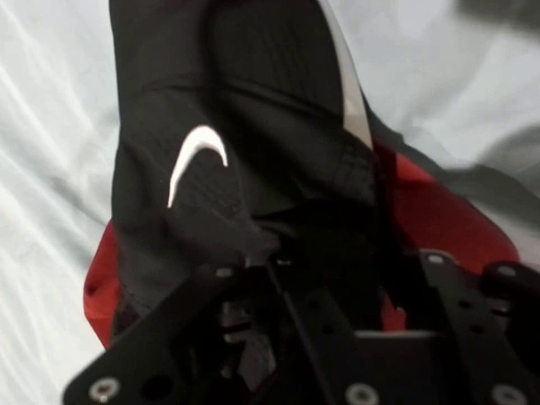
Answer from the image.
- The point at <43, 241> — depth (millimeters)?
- ~319 mm
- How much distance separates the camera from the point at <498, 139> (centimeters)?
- ~16.0 cm
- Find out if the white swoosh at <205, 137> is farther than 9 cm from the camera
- yes
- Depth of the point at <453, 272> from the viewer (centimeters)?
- ~12.2 cm
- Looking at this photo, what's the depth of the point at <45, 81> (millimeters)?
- ~250 mm
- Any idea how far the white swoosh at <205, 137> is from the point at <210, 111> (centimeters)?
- ~1.0 cm
